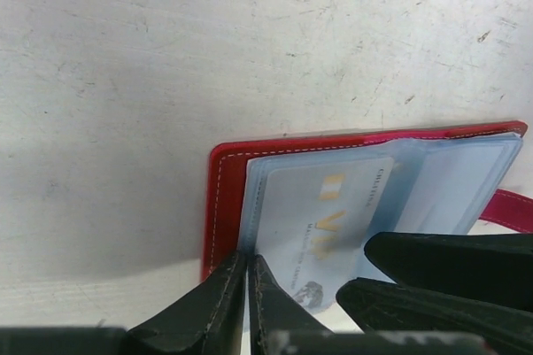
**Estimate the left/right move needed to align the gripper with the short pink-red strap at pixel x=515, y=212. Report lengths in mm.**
right: 148 millimetres

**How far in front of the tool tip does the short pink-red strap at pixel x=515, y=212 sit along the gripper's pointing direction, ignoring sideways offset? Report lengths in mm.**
57 millimetres

